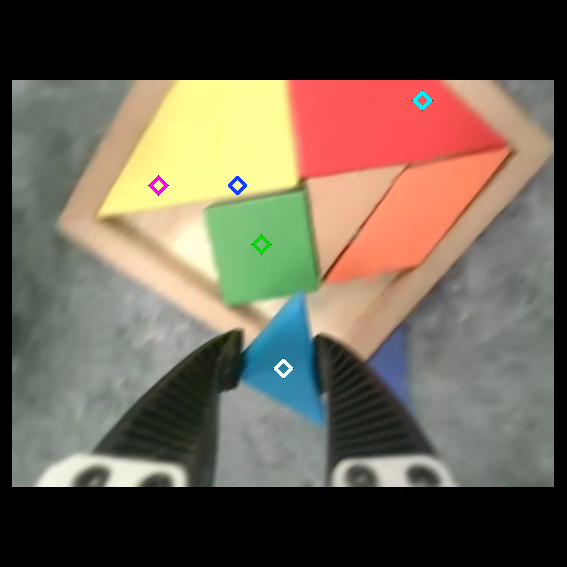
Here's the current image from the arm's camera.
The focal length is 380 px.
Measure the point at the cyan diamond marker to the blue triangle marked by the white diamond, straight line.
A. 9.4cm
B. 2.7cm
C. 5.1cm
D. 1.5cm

A

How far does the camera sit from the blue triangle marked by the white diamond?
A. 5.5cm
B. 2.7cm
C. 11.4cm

C

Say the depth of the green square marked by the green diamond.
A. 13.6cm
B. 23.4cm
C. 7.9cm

A

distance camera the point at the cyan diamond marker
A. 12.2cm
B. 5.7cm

A

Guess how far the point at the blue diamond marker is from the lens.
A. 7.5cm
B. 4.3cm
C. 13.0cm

C

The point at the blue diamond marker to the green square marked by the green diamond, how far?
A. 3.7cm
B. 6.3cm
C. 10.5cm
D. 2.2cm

D

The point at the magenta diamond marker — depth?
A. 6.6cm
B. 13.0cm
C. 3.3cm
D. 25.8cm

B

